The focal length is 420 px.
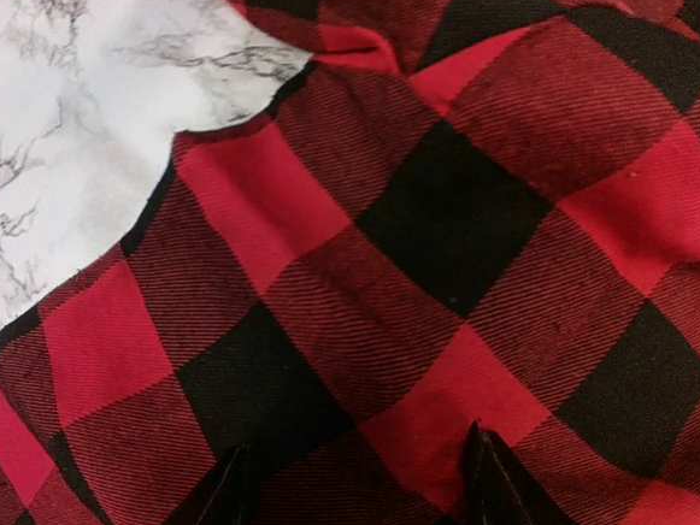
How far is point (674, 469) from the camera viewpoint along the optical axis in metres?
0.079

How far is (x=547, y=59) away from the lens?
0.095 m

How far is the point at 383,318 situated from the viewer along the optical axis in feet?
0.332

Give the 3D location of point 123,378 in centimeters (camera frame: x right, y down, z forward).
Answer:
(-6.4, 3.3, 10.3)

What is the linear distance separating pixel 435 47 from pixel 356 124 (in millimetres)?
32

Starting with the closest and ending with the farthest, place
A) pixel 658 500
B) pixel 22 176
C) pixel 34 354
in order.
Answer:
pixel 658 500 < pixel 34 354 < pixel 22 176

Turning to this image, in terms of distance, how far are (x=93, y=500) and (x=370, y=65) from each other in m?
0.153

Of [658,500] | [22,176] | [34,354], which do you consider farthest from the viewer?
[22,176]

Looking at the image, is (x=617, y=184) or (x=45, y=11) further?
(x=45, y=11)

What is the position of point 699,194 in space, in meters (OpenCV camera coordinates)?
(0.098, -0.018, 0.086)

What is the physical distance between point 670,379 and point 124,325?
0.155 metres

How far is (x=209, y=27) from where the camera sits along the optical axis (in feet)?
0.416

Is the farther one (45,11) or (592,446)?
(45,11)

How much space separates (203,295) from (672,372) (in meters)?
0.131

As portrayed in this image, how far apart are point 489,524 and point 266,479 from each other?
0.055 m

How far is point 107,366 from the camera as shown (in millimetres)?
105

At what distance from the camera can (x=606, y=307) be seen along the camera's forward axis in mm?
93

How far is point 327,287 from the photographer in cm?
10.4

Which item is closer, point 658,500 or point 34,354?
point 658,500

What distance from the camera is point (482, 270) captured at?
0.099m

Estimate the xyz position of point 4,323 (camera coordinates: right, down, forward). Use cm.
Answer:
(-13.8, 2.5, 12.5)

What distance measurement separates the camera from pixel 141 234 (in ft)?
0.383

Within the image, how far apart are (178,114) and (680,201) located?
0.154 metres
